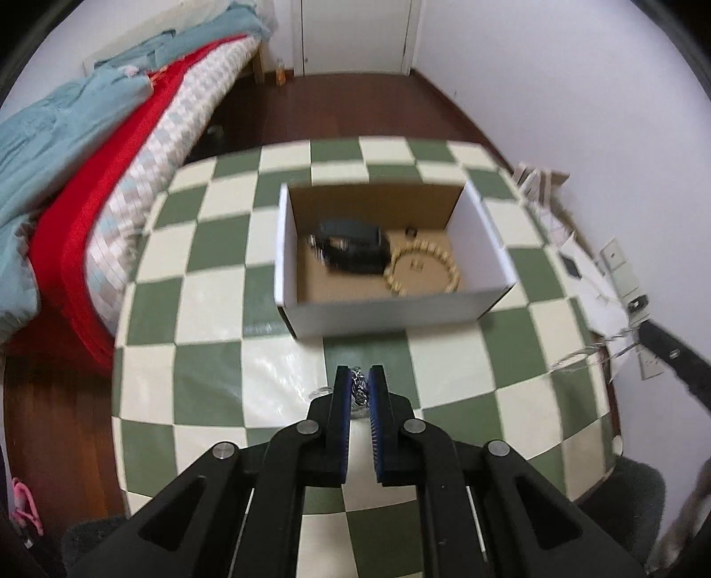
**Work out how far point (339, 296) is from the camera's viewpoint. (Unit: inches) A rough figure will do.**
10

**How far away from the viewer does the green-and-cream checked table near (449, 369) sit? (Unit: inches) A rough figure will do. Not visible? Then just say "not visible".**
9

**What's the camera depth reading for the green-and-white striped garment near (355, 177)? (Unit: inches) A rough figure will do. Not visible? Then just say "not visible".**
not visible

